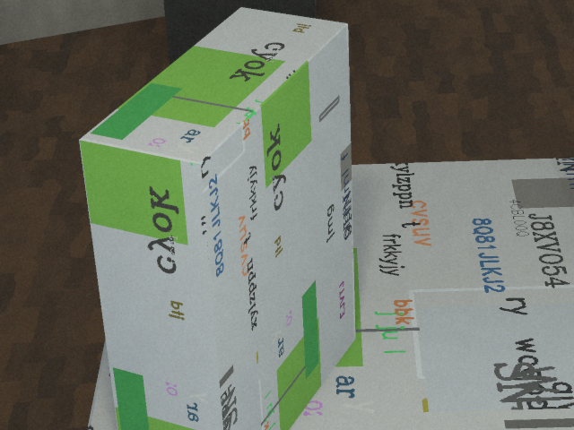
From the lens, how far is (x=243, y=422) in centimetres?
75.1

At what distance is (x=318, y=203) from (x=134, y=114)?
13.5 centimetres

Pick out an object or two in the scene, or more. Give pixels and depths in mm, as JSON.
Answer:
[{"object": "box", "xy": [227, 227], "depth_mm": 689}]

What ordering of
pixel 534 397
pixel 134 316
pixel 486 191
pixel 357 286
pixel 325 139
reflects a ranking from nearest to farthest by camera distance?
pixel 134 316, pixel 325 139, pixel 534 397, pixel 357 286, pixel 486 191

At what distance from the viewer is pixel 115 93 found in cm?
277.7

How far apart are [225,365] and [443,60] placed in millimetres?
2179

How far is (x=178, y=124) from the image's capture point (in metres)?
0.684

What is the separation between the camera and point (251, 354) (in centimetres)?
74.4

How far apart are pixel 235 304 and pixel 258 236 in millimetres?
36

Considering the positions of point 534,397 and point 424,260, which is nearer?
point 534,397

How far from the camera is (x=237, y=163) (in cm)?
68.5

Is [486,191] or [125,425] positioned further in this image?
[486,191]

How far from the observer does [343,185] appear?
0.814 m

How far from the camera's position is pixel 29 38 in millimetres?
3006

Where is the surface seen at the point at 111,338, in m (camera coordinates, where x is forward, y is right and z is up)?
(0.733, -0.088, -0.062)

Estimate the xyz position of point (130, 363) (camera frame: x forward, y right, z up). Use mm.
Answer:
(736, -79, -75)

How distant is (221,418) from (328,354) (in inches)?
5.21

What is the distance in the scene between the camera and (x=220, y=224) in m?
0.681
